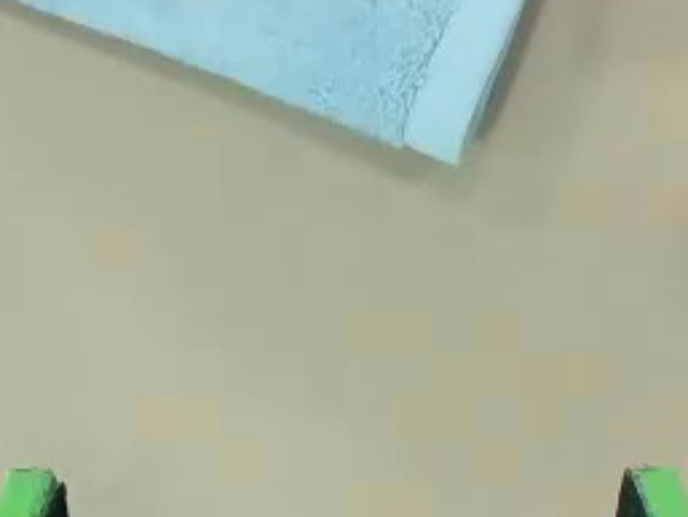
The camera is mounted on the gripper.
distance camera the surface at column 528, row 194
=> around 31.3 centimetres
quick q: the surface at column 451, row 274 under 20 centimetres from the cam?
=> nope
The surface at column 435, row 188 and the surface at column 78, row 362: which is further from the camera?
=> the surface at column 78, row 362
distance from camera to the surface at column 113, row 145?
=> around 34.8 centimetres
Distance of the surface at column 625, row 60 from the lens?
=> around 29.4 centimetres
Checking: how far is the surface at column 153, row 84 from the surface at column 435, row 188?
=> around 10.7 centimetres
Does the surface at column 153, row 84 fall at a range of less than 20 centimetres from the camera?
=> nope
